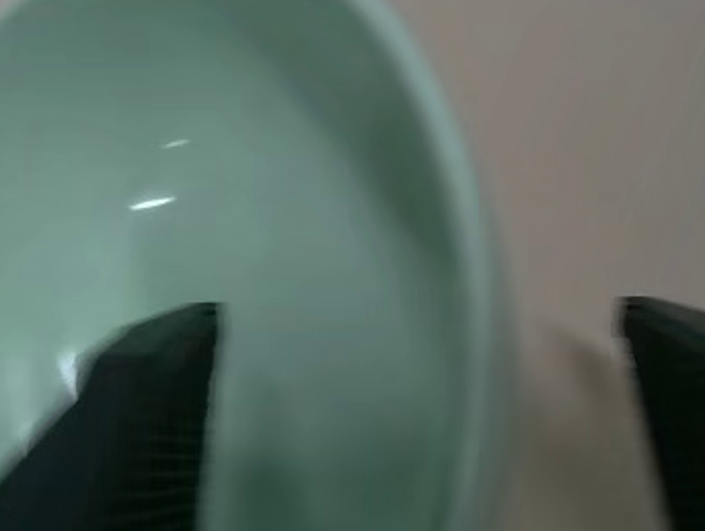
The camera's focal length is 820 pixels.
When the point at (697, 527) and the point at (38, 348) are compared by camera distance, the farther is the point at (38, 348).
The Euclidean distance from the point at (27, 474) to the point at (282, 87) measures 9.7 cm.
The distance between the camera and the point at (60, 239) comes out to 17.8 cm.
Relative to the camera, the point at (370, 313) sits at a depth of 12.8 cm.
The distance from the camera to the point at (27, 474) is 6.8 cm.
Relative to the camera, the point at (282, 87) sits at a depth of 15.0 cm.
